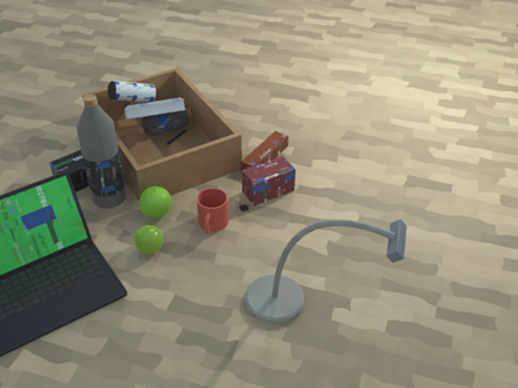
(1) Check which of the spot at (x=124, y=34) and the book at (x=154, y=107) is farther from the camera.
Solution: The spot at (x=124, y=34)
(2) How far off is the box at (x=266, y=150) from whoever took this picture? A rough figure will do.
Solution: 1.8m
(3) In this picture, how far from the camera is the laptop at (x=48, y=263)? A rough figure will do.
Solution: 1.5m
